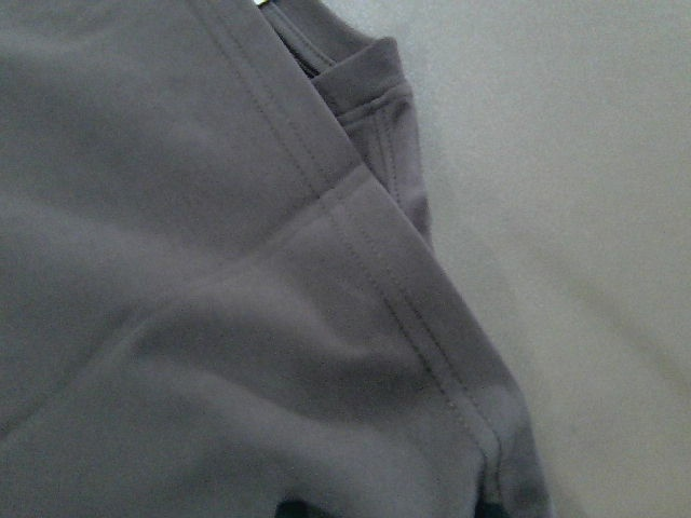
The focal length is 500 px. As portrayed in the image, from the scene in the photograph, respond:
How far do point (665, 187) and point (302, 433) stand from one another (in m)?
0.138

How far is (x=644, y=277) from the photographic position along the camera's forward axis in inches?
6.14

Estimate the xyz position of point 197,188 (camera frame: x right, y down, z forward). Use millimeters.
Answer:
(-54, -25, 182)

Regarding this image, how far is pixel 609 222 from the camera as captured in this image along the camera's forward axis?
16.1cm

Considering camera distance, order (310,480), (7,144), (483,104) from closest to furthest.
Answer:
1. (310,480)
2. (483,104)
3. (7,144)

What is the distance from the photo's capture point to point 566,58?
0.173 m

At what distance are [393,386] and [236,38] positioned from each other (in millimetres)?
141

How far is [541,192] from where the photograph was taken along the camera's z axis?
0.543ft

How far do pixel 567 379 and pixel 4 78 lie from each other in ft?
0.786

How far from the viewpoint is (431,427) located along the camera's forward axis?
0.483 ft

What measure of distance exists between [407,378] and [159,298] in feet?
0.280

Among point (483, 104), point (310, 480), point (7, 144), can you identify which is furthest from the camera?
point (7, 144)

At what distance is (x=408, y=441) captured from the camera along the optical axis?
14.8 centimetres

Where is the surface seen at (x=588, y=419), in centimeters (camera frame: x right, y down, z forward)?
(7.3, 4.9, 15.0)

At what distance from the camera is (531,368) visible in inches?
6.12

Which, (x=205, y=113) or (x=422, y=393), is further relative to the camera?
(x=205, y=113)

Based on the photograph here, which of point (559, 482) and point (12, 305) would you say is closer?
point (559, 482)

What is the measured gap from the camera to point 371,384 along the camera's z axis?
0.152 metres

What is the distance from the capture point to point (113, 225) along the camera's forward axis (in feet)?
0.601

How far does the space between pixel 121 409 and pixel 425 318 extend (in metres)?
0.101

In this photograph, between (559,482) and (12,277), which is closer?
(559,482)

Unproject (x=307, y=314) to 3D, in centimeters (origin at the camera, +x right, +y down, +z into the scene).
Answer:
(-1.3, 1.8, 15.9)

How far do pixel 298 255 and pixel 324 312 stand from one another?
22mm
